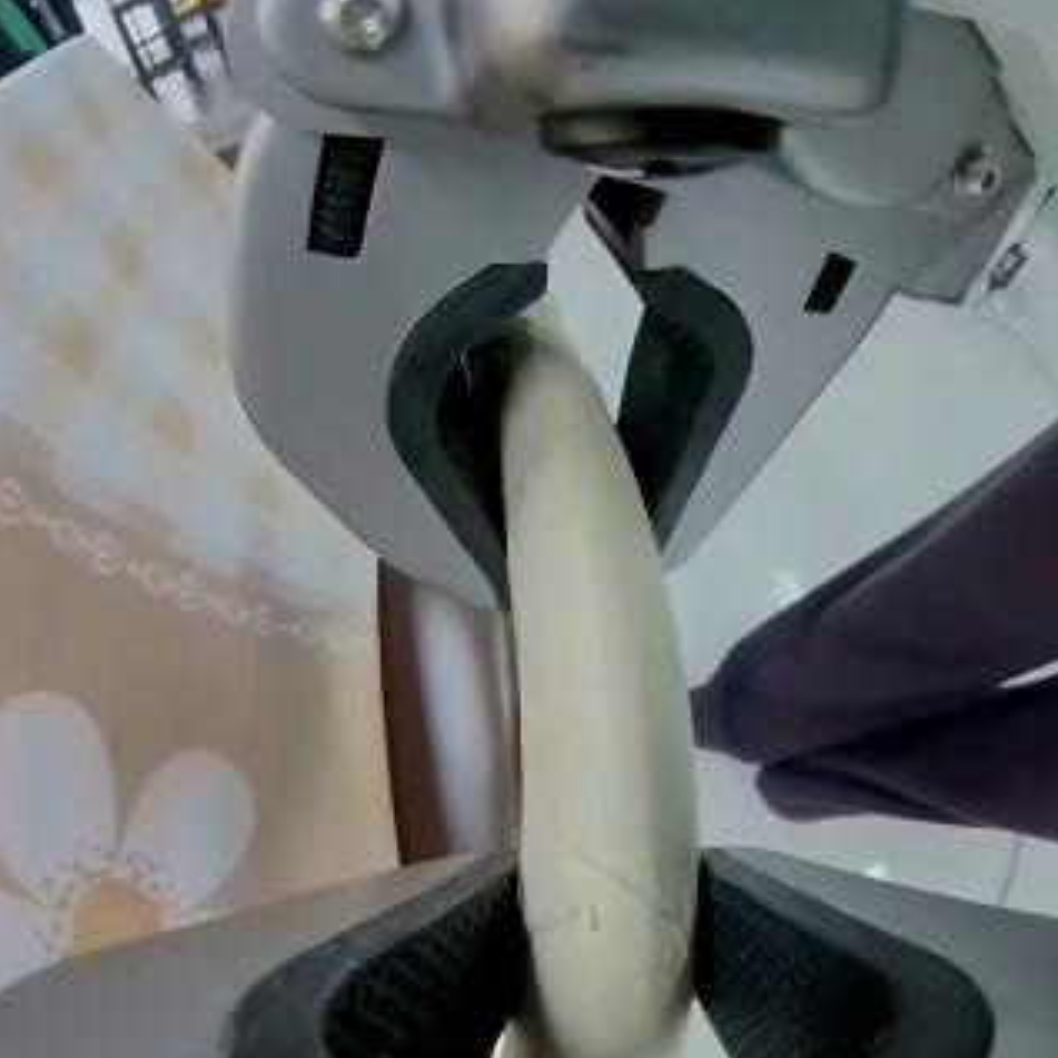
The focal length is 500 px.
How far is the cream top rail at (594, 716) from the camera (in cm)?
8.7
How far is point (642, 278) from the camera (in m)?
0.070
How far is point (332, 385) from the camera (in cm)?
6.5
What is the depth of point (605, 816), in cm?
7.5
